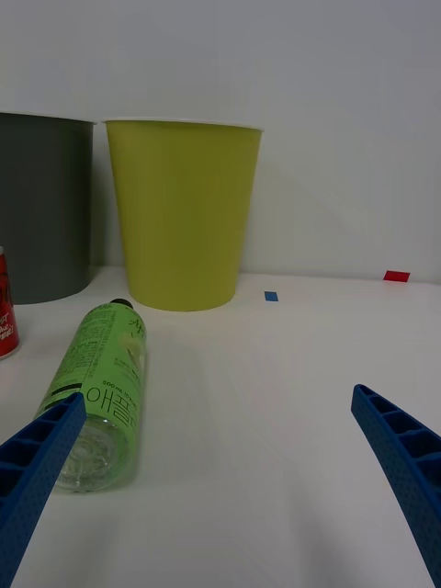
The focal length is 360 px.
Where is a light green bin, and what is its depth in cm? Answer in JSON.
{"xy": [183, 211], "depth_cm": 42.1}
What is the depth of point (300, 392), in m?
0.333
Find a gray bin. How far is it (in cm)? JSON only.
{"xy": [42, 206], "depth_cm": 43.6}
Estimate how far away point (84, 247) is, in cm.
51.9
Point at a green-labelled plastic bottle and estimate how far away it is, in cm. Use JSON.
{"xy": [100, 385], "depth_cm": 22.4}
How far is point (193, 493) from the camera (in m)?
0.229
